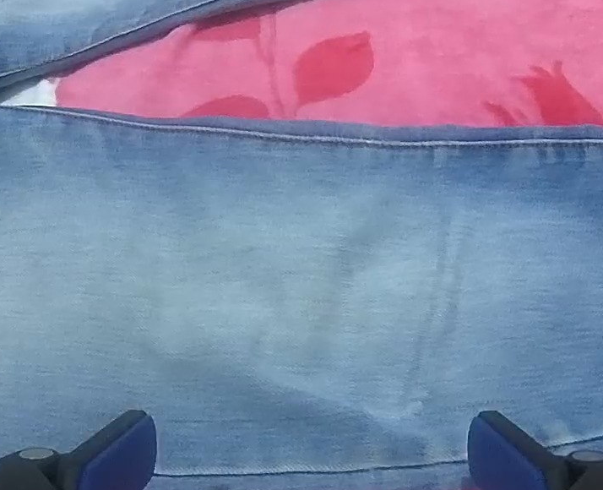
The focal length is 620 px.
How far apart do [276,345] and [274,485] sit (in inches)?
2.02

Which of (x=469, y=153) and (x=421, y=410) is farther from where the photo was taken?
(x=469, y=153)

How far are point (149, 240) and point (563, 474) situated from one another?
0.20 meters

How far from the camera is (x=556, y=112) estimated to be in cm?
27.9

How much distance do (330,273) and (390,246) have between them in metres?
0.03

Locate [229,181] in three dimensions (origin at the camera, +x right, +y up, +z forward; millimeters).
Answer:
(-31, 27, 268)

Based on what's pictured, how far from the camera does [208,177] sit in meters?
0.27

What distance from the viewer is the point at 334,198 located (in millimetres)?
259

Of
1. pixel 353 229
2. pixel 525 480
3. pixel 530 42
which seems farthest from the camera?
pixel 530 42

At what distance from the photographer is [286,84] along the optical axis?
305 mm

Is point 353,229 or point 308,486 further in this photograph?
point 353,229

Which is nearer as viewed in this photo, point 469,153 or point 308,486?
point 308,486

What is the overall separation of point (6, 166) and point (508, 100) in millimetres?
242

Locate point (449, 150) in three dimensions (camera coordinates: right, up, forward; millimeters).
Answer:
(64, 41, 269)

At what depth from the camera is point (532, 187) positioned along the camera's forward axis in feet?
0.83

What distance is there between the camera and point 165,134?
0.946 ft

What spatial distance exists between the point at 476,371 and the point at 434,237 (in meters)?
0.06

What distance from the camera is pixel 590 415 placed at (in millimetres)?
208

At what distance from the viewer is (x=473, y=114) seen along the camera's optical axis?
28.4 centimetres

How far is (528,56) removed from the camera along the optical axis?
29.9cm

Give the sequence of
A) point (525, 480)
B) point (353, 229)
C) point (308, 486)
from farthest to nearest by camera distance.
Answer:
point (353, 229)
point (308, 486)
point (525, 480)

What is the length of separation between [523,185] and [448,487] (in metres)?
0.13

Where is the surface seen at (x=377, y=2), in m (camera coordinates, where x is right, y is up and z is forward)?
(0.041, 0.133, 0.328)
